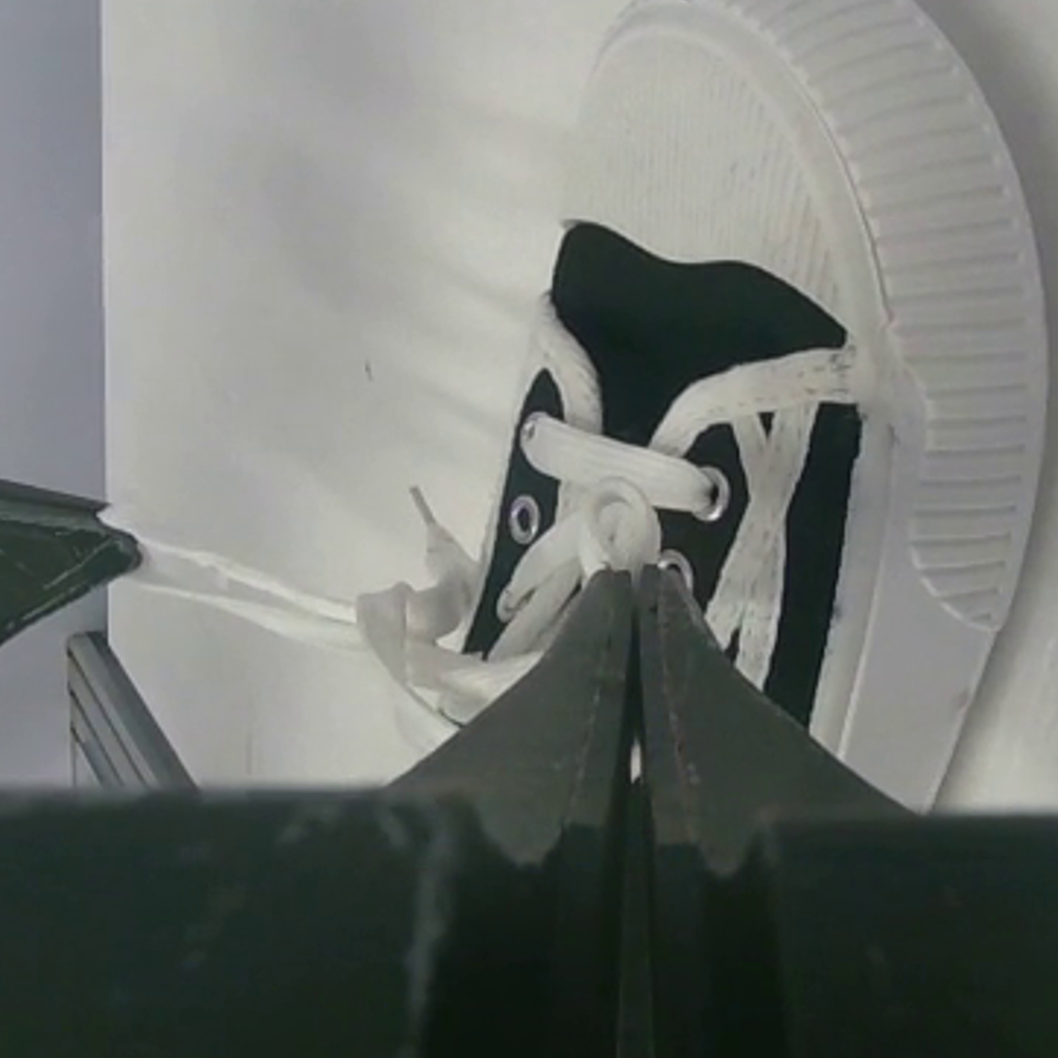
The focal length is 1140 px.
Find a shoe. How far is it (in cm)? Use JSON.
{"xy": [784, 381], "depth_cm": 16.7}
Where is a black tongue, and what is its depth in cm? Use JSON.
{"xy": [656, 322], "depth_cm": 18.8}
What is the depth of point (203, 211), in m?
0.458
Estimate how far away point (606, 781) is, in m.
0.081
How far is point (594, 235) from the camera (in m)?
0.200
